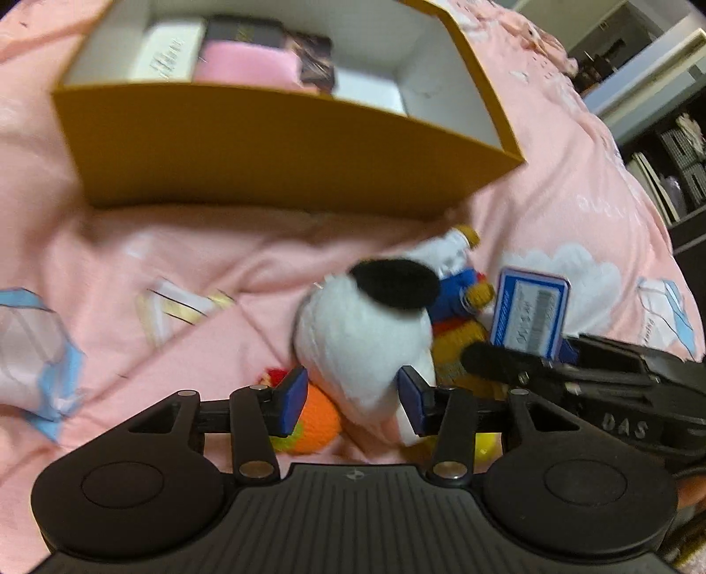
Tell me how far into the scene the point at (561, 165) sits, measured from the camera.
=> 0.252 meters.
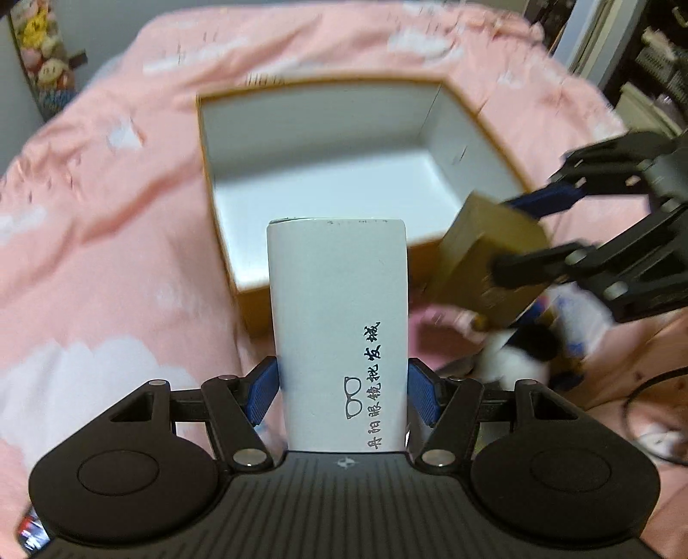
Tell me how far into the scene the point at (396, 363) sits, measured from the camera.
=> 0.125 meters.
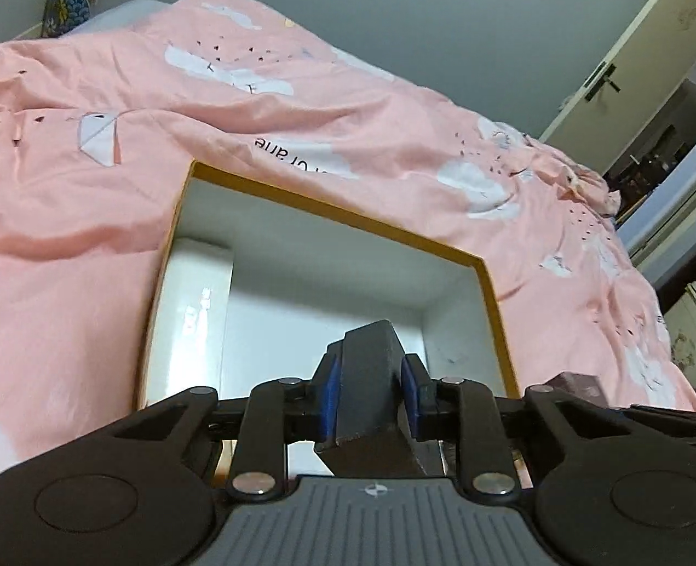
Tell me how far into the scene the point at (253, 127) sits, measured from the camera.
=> 0.511 meters.
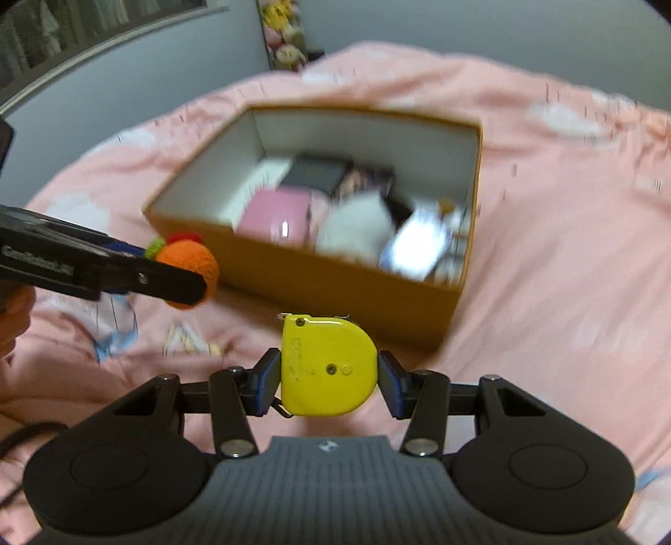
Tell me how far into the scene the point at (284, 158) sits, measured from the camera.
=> 0.409 meters.
